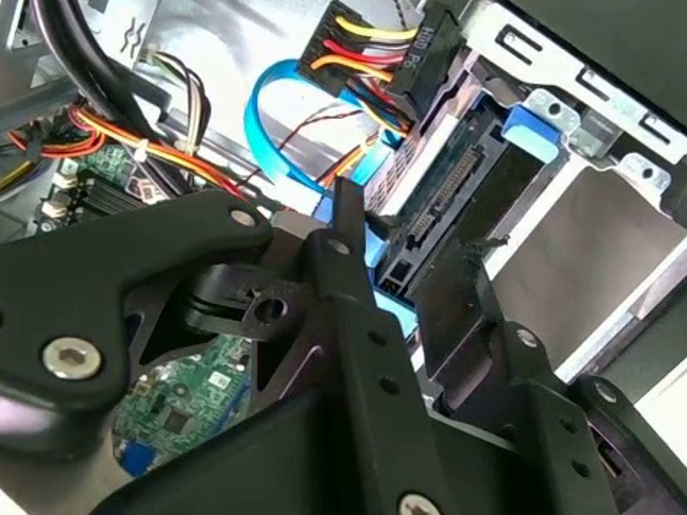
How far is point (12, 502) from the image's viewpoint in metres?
0.059

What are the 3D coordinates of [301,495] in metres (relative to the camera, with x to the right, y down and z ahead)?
(-0.005, 0.028, 0.067)

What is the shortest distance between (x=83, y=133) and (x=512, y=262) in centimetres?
24.6

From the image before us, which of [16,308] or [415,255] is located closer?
[16,308]

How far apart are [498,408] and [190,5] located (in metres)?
0.279

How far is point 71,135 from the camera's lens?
31.1cm

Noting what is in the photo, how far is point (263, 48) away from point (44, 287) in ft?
0.874

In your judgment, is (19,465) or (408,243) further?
(408,243)

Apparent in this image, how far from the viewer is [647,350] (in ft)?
0.589

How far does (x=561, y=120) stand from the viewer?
16.4 centimetres

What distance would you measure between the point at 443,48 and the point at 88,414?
0.116 m

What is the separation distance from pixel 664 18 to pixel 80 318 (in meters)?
0.144

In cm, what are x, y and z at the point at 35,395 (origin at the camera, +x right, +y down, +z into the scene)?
(-3.3, 1.5, 6.0)

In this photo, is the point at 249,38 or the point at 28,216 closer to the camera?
the point at 249,38

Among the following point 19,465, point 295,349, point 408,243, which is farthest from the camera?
point 408,243

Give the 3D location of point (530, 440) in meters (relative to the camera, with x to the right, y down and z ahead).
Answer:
(0.030, 0.030, 0.091)

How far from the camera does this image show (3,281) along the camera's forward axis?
0.234 feet

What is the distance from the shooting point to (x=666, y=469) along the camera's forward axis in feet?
0.334

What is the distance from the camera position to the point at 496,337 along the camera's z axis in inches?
4.75

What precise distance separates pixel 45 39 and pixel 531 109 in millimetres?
161

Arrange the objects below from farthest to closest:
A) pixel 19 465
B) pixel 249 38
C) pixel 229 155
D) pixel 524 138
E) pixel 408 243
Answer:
pixel 229 155 > pixel 249 38 > pixel 408 243 > pixel 524 138 > pixel 19 465

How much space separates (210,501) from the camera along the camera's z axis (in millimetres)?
61

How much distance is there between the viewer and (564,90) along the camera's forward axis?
151 millimetres
